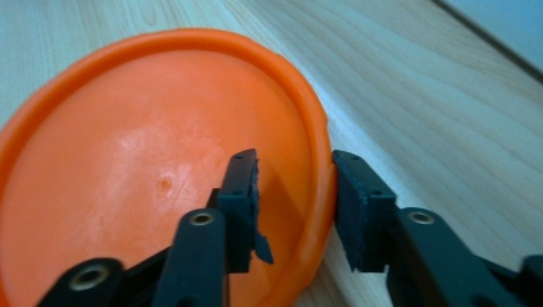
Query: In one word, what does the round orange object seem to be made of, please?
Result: Plastic
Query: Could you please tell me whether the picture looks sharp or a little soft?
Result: A little soft
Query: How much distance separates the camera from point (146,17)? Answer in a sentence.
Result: Its depth is about 0.189 m.
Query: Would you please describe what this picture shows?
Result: A black two-fingered gripper has its fingers on either side of the rim of a round orange plate-like object, above a pale wood-grain surface.
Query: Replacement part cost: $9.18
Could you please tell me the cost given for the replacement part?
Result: $9.18
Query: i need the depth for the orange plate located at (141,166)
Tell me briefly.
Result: Approximately 0.116 m.
